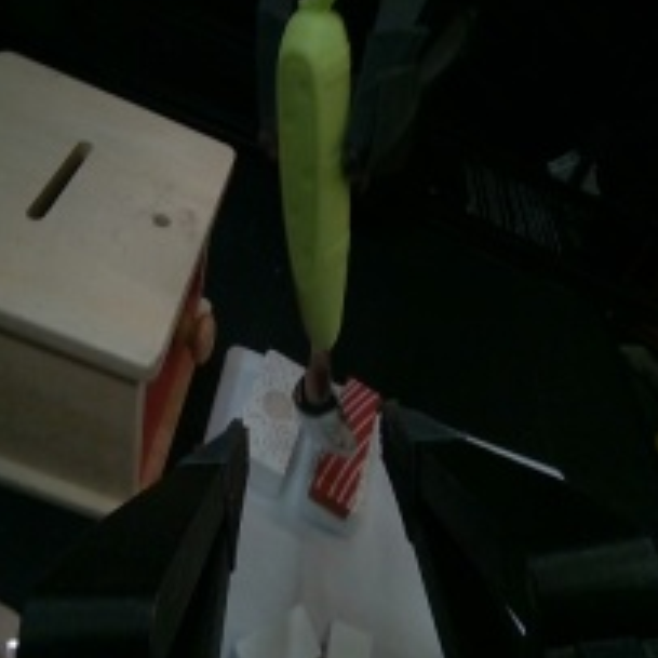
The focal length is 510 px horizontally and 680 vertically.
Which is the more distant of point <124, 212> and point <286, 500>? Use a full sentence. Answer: Measured from the camera, the farther of point <124, 212> and point <286, 500> is point <286, 500>.
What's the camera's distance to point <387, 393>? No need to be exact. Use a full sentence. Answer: From where the picture was taken, point <387, 393> is about 41 centimeters away.
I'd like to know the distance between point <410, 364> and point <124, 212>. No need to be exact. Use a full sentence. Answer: Between point <410, 364> and point <124, 212>, the distance is 25 centimeters.
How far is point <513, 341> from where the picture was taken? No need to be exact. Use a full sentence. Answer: The camera depth at point <513, 341> is 49 centimeters.
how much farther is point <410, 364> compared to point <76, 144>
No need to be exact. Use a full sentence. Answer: The extra depth of point <410, 364> over point <76, 144> is 14 centimeters.
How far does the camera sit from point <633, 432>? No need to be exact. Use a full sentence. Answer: Relative to the camera, point <633, 432> sits at a depth of 47 centimeters.
